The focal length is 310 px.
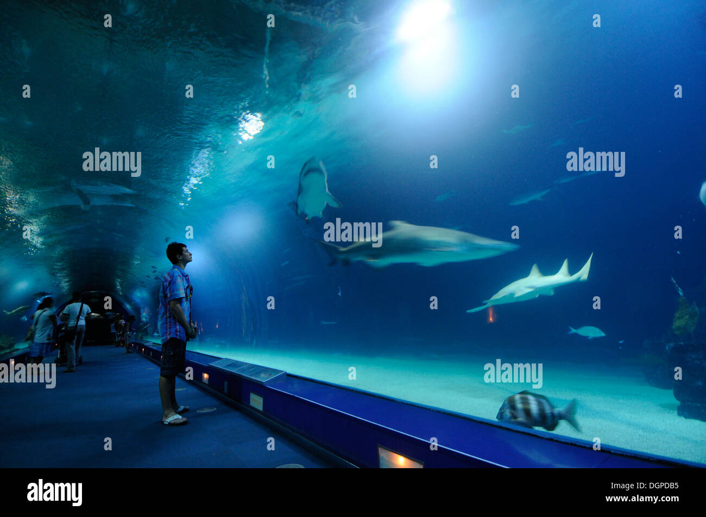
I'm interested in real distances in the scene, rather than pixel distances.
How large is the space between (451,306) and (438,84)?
38.1m

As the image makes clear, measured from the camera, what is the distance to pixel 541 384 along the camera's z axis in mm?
11547

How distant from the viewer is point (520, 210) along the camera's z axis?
46.6 metres

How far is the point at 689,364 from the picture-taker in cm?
620

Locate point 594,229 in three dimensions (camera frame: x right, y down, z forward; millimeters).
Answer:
(31749, -3786, 40438)

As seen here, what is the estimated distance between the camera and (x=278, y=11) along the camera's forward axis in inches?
205

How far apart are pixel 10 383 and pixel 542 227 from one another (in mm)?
54229

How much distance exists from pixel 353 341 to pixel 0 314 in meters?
30.6

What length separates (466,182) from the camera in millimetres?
37656

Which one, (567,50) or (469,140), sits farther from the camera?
(469,140)

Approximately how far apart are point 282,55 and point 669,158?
42.0m

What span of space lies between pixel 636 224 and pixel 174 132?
50975mm

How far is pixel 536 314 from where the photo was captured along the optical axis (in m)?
43.8

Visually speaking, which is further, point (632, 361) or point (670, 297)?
point (670, 297)

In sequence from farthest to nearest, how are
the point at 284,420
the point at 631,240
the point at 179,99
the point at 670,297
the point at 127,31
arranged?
the point at 631,240 > the point at 670,297 > the point at 179,99 > the point at 127,31 > the point at 284,420

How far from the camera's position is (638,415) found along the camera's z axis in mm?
5512

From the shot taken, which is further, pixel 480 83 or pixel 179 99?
pixel 480 83

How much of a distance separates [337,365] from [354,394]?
486 inches

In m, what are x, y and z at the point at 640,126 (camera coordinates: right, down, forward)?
(27.13, -12.47, 29.06)

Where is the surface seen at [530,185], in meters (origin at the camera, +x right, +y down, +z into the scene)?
(23.95, -9.83, 41.53)

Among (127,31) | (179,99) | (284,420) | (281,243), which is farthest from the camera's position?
(281,243)

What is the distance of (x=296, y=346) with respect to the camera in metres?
33.0

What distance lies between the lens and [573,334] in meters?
30.9
